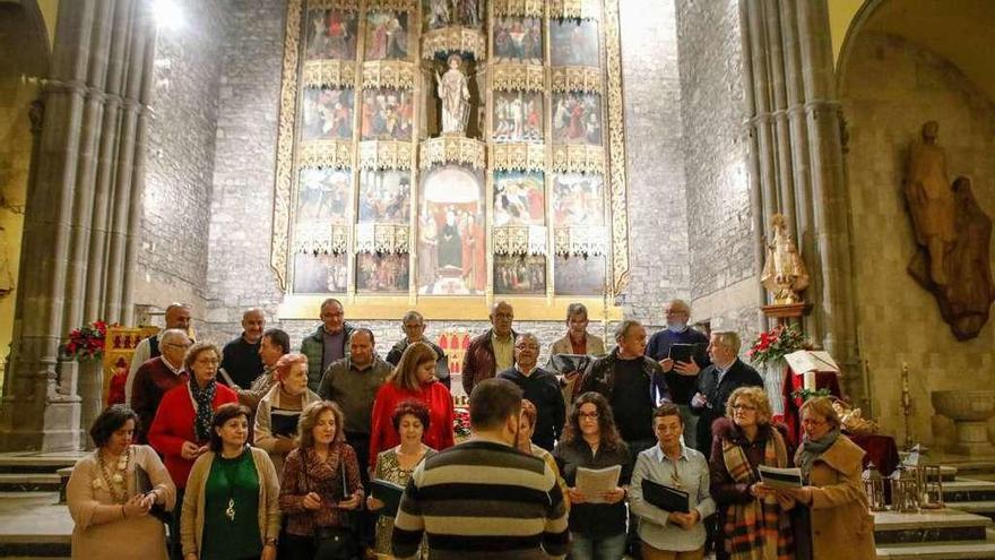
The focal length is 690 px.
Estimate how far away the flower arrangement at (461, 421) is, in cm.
721.1
